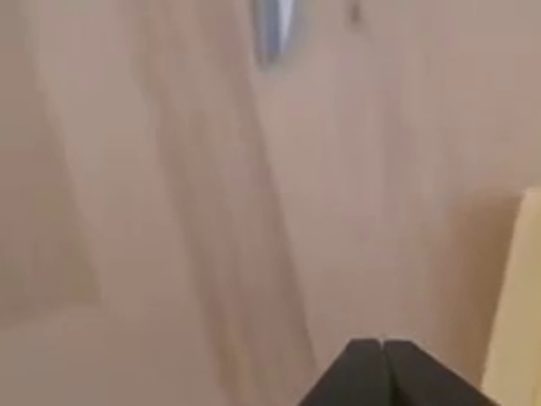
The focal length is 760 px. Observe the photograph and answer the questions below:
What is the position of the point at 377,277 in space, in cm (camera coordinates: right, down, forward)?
(2.7, 1.9, 18.9)

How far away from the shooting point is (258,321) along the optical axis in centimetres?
18.3

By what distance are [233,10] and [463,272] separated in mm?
87

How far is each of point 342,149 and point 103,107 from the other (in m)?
0.06

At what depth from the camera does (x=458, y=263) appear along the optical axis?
192 millimetres

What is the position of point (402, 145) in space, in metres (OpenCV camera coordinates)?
(0.034, -0.014, 0.189)

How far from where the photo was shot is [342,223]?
18.7cm

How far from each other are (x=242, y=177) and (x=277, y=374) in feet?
0.16

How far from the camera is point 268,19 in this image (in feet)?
0.60

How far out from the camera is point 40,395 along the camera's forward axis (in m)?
0.17

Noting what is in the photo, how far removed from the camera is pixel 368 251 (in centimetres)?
18.8

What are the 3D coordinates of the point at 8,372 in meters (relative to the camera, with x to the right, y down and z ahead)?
(-0.059, 0.039, 0.174)

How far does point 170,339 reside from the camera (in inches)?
7.08

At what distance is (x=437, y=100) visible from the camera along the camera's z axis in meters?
0.19

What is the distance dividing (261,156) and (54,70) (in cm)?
5.0

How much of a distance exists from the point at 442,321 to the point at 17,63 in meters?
0.12

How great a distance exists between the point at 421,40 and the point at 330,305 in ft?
0.23

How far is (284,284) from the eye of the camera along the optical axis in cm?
18.4
